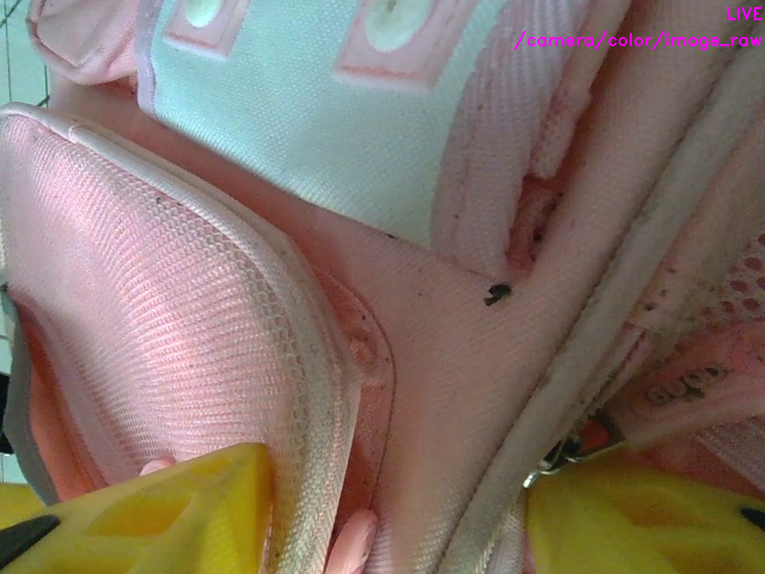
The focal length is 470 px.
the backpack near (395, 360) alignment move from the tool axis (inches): 0.0 to the right, 0.9 up
